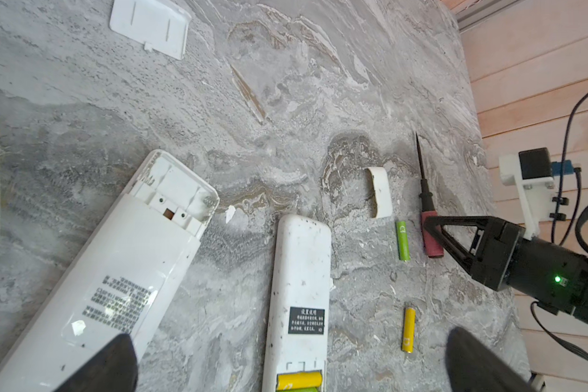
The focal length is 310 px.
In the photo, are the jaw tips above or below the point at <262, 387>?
above

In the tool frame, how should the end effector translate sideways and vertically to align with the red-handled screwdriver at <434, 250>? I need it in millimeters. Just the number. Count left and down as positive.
(-185, 173)

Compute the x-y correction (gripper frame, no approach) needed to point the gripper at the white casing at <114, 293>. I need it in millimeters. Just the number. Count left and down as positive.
(88, 37)

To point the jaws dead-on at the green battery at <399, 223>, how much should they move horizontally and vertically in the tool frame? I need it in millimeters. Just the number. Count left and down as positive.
(-134, 132)

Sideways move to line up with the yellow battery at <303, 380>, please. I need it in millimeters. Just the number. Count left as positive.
-12

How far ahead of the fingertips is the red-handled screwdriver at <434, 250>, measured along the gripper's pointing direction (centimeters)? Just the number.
24.4

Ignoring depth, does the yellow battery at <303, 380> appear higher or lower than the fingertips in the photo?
lower

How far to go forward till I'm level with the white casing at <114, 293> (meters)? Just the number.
0.056

